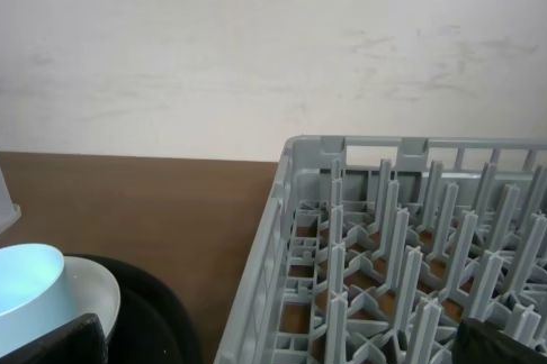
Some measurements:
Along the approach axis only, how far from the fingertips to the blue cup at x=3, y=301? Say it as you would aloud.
one hundred thirty-eight millimetres

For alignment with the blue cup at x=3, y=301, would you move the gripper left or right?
left

